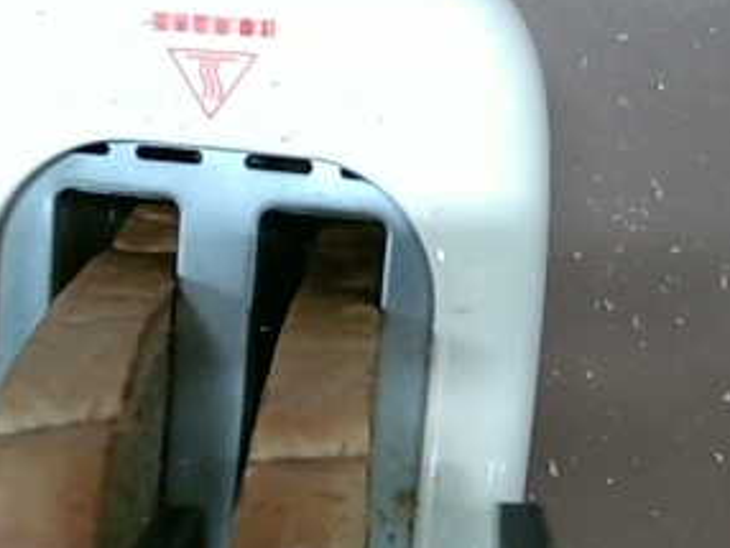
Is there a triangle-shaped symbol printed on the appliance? Yes, a triangle-shaped symbol is printed on it.
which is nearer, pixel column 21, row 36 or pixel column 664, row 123 Pixel column 21, row 36
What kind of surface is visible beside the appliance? A plain brownish-grey surface
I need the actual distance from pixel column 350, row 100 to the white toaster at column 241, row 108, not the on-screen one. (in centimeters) Approx. 2.1 cm
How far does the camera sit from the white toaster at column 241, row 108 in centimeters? Approx. 18.7 cm
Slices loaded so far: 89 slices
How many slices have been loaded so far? So far, 89 slices have been loaded.
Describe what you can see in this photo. A white toaster with a grey metal top is seen from above, with a piece of bread in each of its two slots. A red triangular warning symbol is printed on its casing. Pale crumbs are scattered over the brownish-grey surface to the right, and dark gripper tips show at the bottom edge.
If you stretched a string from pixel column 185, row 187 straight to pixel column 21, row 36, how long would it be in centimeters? Approx. 4.2 cm
